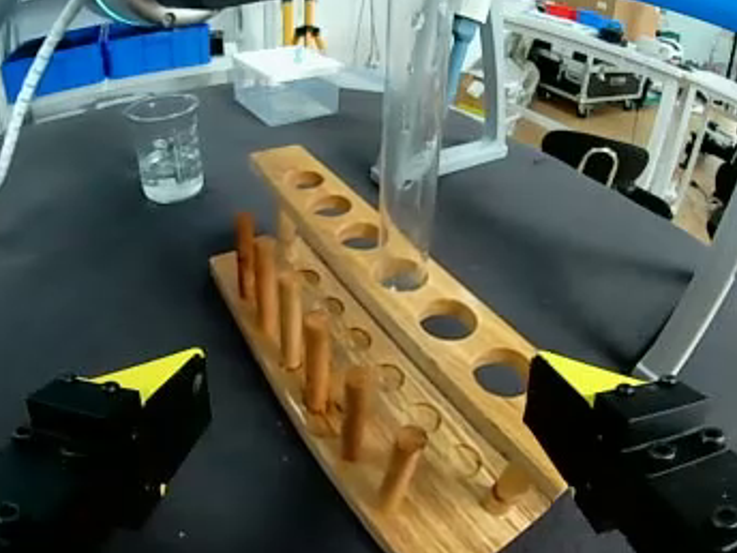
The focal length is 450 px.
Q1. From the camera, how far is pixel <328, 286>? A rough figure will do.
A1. Approximately 11 in.

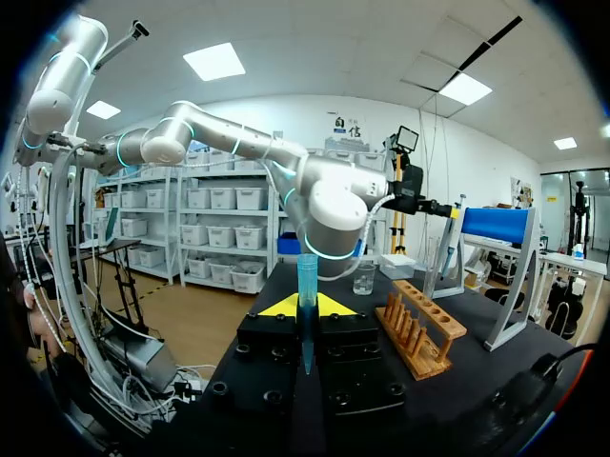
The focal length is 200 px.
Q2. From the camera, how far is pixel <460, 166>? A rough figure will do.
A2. Approximately 97 in.

